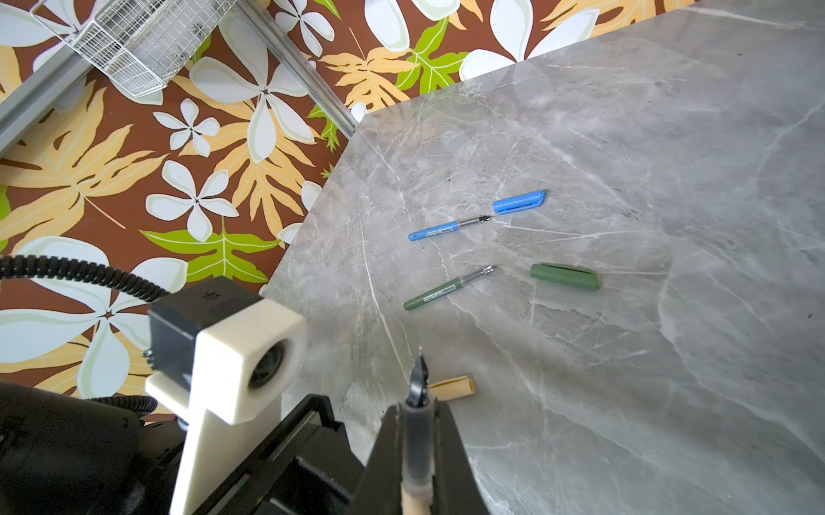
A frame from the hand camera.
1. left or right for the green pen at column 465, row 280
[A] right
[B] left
[A] right
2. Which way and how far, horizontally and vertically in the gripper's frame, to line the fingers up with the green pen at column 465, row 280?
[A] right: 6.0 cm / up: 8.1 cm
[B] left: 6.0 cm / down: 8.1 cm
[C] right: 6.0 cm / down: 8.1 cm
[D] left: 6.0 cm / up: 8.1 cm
[C] right: 6.0 cm / down: 8.1 cm
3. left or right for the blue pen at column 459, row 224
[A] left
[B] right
[B] right
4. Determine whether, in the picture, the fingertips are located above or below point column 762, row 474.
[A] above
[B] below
[A] above
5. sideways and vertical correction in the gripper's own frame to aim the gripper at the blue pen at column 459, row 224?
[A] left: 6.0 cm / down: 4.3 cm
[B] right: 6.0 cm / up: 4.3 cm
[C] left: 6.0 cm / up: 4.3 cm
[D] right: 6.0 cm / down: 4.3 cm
[D] right: 6.0 cm / down: 4.3 cm
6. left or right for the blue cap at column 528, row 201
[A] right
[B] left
[A] right
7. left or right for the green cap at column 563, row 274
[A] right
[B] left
[A] right
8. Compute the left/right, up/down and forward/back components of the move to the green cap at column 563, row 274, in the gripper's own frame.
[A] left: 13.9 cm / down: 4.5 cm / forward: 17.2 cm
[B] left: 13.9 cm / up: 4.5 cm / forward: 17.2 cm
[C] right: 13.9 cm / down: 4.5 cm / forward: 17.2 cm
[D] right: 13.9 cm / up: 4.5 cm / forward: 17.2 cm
[C] right: 13.9 cm / down: 4.5 cm / forward: 17.2 cm
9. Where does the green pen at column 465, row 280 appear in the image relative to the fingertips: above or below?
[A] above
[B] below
[A] above
